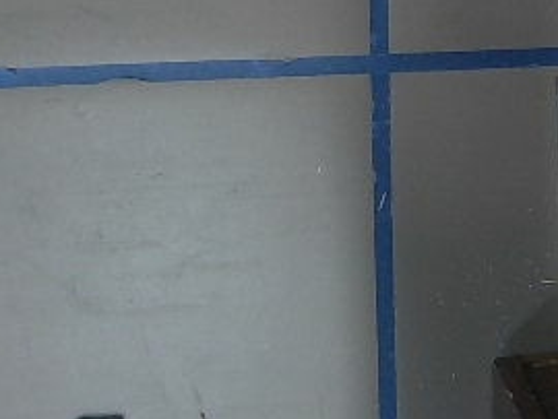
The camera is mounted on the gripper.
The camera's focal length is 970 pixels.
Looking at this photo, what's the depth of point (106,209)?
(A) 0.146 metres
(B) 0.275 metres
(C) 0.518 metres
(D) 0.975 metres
(C) 0.518 metres
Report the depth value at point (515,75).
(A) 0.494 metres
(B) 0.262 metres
(A) 0.494 metres
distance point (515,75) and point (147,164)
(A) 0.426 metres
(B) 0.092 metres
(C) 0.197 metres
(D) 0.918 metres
(C) 0.197 metres
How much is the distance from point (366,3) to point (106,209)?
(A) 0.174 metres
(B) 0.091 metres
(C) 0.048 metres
(A) 0.174 metres
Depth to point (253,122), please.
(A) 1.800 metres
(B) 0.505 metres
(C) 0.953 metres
(B) 0.505 metres
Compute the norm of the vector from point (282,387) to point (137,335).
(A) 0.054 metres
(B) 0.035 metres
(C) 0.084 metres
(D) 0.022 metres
(C) 0.084 metres
